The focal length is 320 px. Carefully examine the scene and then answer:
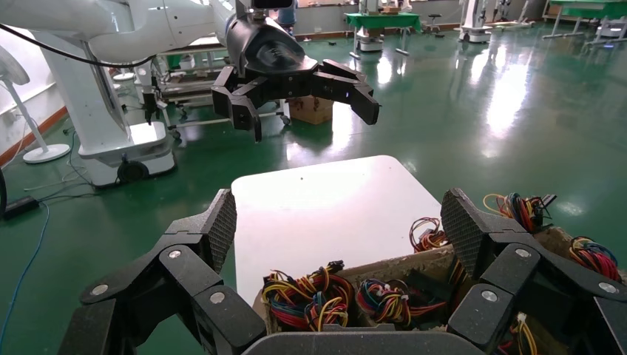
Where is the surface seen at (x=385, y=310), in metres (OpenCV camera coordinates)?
(0.072, 0.133, 0.331)

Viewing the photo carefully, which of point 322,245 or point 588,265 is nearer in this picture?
point 588,265

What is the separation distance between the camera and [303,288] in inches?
13.14

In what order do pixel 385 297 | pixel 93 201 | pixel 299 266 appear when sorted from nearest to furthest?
pixel 385 297
pixel 299 266
pixel 93 201

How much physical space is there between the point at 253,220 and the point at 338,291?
517 mm

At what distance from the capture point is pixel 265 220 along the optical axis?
2.716ft

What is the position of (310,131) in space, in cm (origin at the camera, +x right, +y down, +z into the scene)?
(-3.7, -40.4, 261.2)

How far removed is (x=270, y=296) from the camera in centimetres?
32.8

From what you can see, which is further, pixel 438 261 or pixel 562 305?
pixel 438 261

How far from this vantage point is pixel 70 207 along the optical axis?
1.80 meters

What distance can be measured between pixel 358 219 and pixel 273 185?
0.939 feet

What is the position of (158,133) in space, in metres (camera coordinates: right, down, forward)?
(-0.964, -0.294, 1.974)

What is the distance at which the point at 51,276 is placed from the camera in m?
1.39

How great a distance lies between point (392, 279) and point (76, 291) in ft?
4.87

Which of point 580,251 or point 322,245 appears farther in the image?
point 322,245

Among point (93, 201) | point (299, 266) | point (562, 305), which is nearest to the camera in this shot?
point (562, 305)

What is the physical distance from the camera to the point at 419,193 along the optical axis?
2.970 feet

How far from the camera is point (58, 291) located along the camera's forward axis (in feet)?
4.36

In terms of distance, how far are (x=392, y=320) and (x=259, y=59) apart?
313 millimetres

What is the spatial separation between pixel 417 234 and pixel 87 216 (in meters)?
1.86

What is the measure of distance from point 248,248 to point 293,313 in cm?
45.6

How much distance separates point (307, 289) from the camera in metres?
0.33

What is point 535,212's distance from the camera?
405mm
